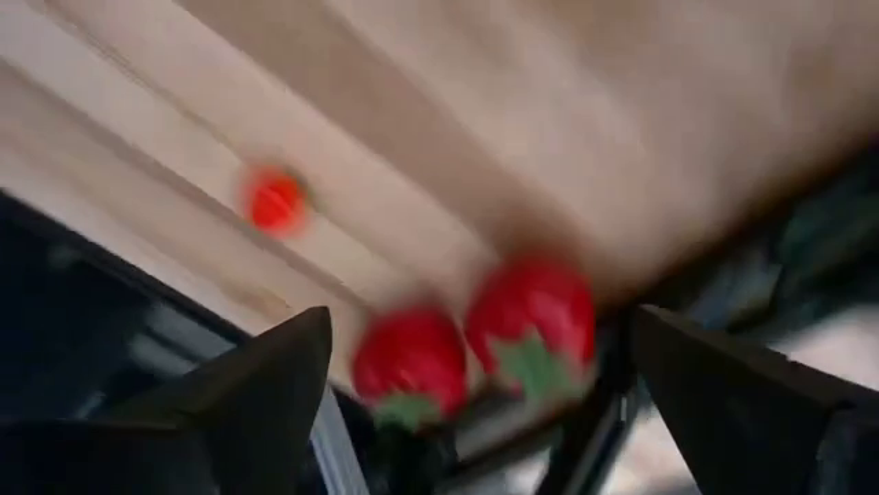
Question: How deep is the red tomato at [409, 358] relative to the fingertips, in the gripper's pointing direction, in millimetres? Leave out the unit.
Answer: 114

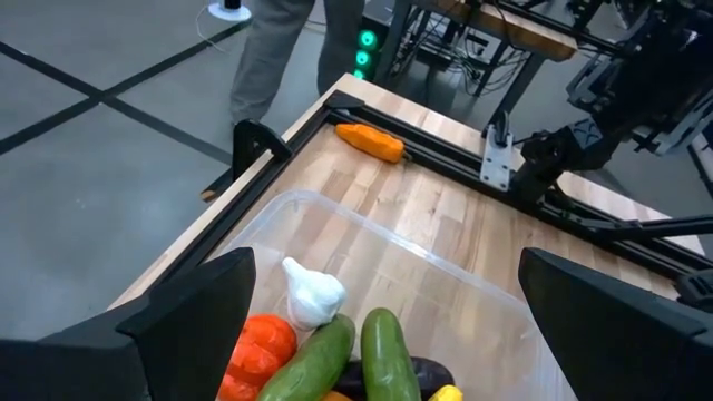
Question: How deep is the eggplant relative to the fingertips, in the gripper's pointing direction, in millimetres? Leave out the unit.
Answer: 171

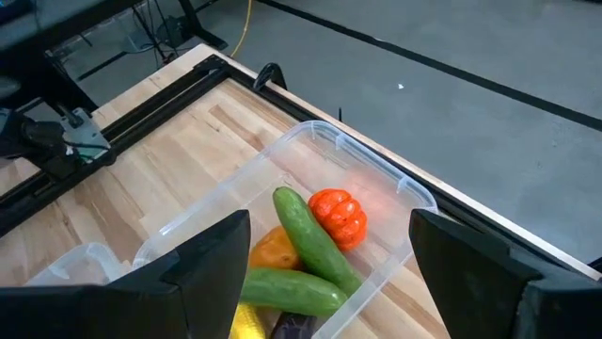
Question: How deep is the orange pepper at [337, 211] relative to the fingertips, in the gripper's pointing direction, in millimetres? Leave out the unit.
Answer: 234

